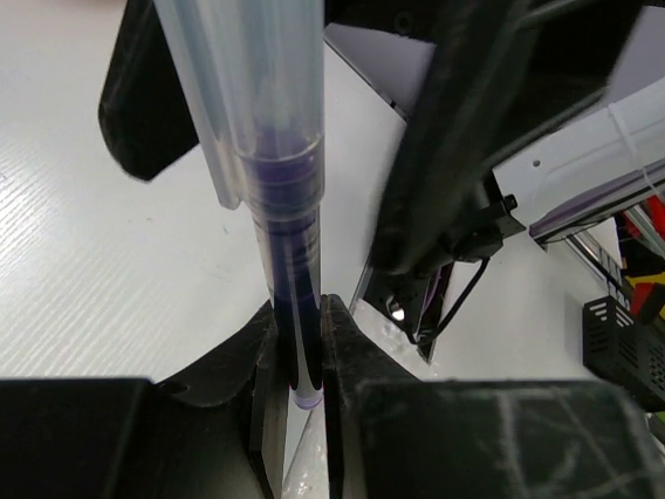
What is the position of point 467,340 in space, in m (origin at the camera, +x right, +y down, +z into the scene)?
(0.162, 0.109, 0.551)

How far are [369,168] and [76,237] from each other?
35.5 centimetres

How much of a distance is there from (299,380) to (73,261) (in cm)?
24.3

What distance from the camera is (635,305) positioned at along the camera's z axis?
86.1cm

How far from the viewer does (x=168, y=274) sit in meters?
0.347

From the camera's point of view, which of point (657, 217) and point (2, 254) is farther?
point (657, 217)

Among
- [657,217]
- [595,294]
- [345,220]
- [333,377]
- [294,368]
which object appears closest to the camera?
[333,377]

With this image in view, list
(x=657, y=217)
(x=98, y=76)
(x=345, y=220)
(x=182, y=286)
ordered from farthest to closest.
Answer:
(x=657, y=217), (x=345, y=220), (x=98, y=76), (x=182, y=286)

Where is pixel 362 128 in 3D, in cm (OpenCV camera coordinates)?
(3.9, -15.8, 59.9)

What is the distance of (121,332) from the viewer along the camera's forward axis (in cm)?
30.8

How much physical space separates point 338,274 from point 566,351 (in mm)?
434

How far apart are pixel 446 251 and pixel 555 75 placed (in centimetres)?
36.9

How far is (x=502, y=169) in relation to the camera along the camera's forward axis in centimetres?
42.1

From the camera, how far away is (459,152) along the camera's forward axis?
0.242 feet

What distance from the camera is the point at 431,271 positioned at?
0.513m

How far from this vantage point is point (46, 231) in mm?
304

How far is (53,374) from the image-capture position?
0.896 ft

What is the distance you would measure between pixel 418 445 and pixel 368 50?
2.365 ft

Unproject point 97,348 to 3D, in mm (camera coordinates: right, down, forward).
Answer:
(-154, 65, 294)

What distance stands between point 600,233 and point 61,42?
3.453 ft

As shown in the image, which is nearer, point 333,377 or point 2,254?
point 333,377

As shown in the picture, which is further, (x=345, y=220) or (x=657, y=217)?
(x=657, y=217)

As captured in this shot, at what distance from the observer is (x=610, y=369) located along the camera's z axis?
68.3cm
